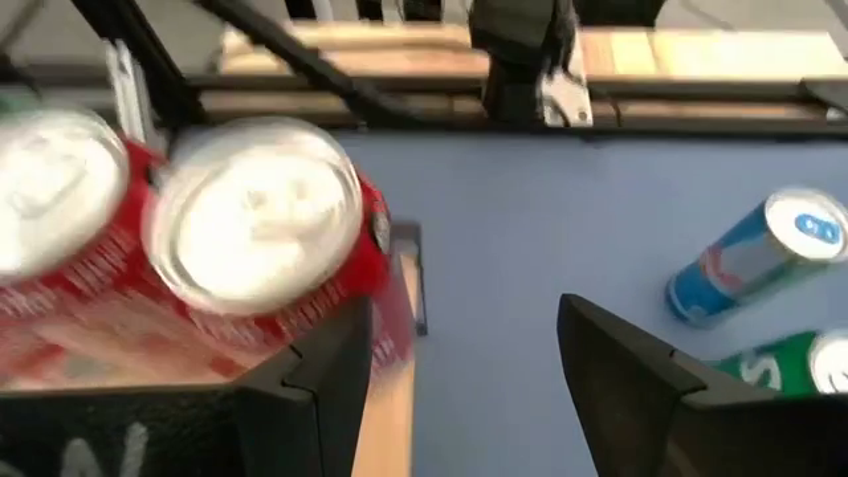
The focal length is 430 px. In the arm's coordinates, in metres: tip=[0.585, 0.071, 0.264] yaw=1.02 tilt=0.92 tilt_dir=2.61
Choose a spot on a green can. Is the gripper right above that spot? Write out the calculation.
Green can: pixel (796, 365)
Where the gripper would land: (451, 445)
Error right in the image: about 0.191 m
Error up in the image: about 0.026 m
Image right, in the arm's axes = (cos(yaw), sin(yaw)) = (cos(1.02), sin(1.02)) = (0.523, 0.852)
Image up, in the arm's axes = (-sin(yaw), cos(yaw)) = (-0.852, 0.523)
Move = error right * image right + error up * image up = 0.191 * (0.523, 0.852) + 0.026 * (-0.852, 0.523) = (0.078, 0.176) m
Target = tip + move = (0.585, 0.071) + (0.078, 0.176) = (0.663, 0.247) m
Length of the move = sqrt(0.078^2 + 0.176^2) = 0.193 m
Lined up (within 0.02 m)? 0.193 >= 0.02, so no
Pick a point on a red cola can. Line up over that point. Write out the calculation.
Red cola can: pixel (266, 236)
Where the gripper would land: (451, 445)
Error right in the image: about -0.050 m
Error up in the image: about 0.015 m
Image right, in the arm's axes = (cos(yaw), sin(yaw)) = (cos(1.02), sin(1.02)) = (0.523, 0.852)
Image up, in the arm's axes = (-sin(yaw), cos(yaw)) = (-0.852, 0.523)
Move = error right * image right + error up * image up = -0.050 * (0.523, 0.852) + 0.015 * (-0.852, 0.523) = (-0.039, -0.035) m
Target = tip + move = (0.585, 0.071) + (-0.039, -0.035) = (0.546, 0.036) m
Length of the move = sqrt((-0.039)^2 + (-0.035)^2) = 0.052 m
Lined up before the move (within 0.02 m)? 0.052 >= 0.02, so no
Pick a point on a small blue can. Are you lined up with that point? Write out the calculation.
Small blue can: pixel (785, 243)
Where the gripper would land: (451, 445)
Error right in the image: about 0.200 m
Error up in the image: about 0.092 m
Image right, in the arm's axes = (cos(yaw), sin(yaw)) = (cos(1.02), sin(1.02)) = (0.523, 0.852)
Image up, in the arm's axes = (-sin(yaw), cos(yaw)) = (-0.852, 0.523)
Move = error right * image right + error up * image up = 0.200 * (0.523, 0.852) + 0.092 * (-0.852, 0.523) = (0.026, 0.219) m
Target = tip + move = (0.585, 0.071) + (0.026, 0.219) = (0.611, 0.290) m
Length of the move = sqrt(0.026^2 + 0.219^2) = 0.221 m
Lined up (within 0.02 m)? 0.221 >= 0.02, so no
